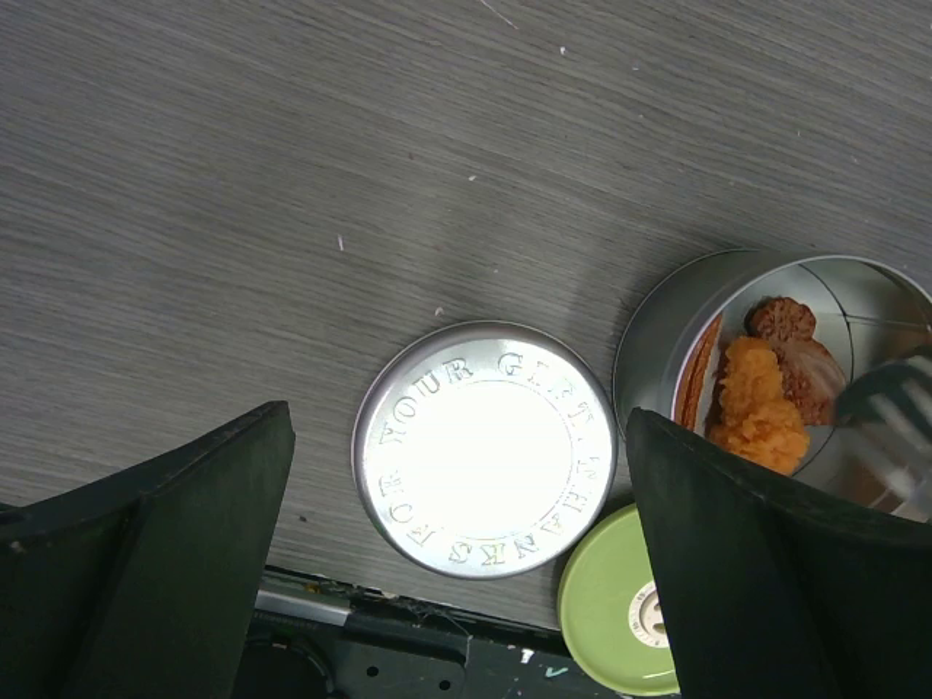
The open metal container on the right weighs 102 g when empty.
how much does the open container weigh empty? 102 g
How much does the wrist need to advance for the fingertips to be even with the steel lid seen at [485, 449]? 0.06 m
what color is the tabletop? The tabletop is gray with a wood-grain look.
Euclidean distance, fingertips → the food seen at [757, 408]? 0.19 m
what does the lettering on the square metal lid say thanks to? The metal lid with the lettering is round, not square.
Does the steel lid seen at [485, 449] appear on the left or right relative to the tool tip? right
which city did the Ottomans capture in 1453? The Ottomans captured Constantinople in 1453.
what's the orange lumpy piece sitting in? the round metal tin
